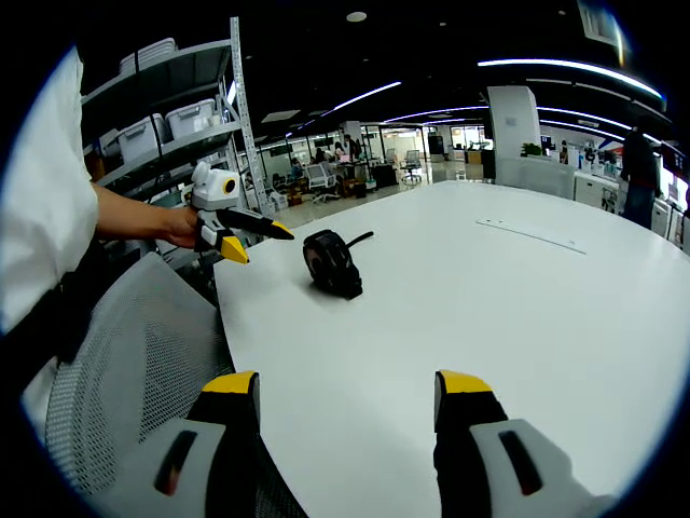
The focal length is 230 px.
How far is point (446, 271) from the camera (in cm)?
33.5
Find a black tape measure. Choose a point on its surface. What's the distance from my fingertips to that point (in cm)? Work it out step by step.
Where the fingertips would meet: pixel (355, 371), depth ≈ 12.5 cm
Black tape measure: pixel (334, 272), depth ≈ 31.1 cm
Ahead = object depth − fingertip depth = 31.1 − 12.5 = 18.6 cm
Right of the fingertips ≈ -2.3 cm
Down from the fingertips ≈ -5.5 cm
Straight-line distance = √(ahead² + right² + down²) = √(18.6² + (-2.3)² + (-5.5)²) = 19.5 cm
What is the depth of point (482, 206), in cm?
60.7
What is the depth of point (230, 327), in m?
0.304
